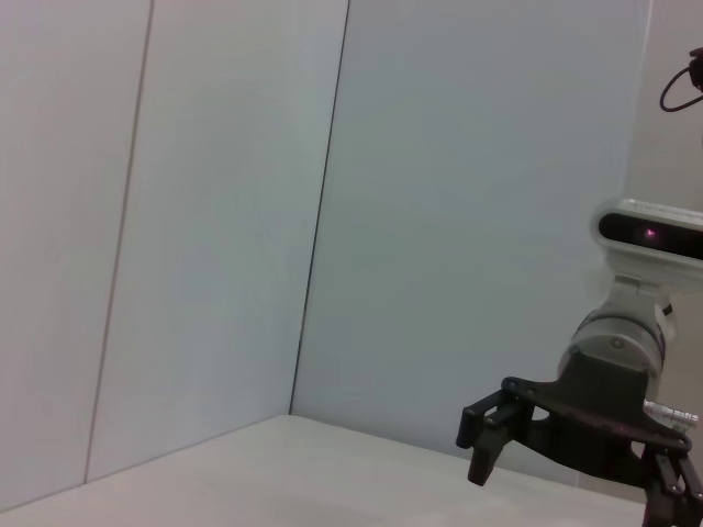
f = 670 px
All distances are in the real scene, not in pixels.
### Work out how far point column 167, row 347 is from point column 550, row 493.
457 millimeters

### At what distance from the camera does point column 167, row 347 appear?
661 millimeters

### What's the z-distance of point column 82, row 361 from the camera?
558 millimeters

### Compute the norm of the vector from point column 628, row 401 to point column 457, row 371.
499 millimeters

